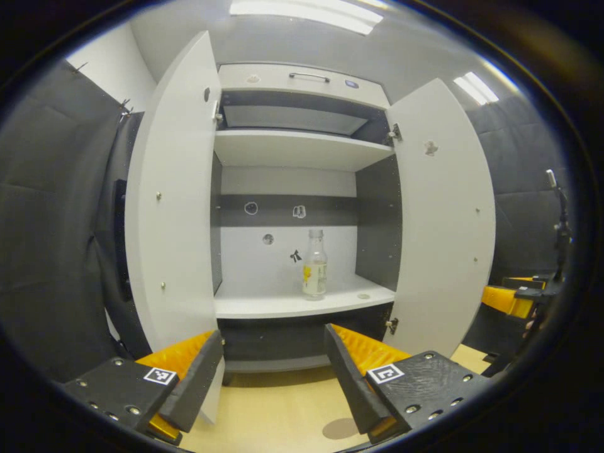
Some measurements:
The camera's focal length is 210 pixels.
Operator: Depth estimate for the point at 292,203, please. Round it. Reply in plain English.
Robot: Depth: 68 cm.
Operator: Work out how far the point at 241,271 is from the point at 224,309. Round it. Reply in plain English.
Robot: Best guess: 20 cm.
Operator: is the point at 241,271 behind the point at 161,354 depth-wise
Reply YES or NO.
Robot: YES
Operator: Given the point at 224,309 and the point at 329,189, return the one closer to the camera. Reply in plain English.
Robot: Closer: the point at 224,309
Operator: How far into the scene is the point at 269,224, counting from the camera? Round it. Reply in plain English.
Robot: 66 cm, roughly.
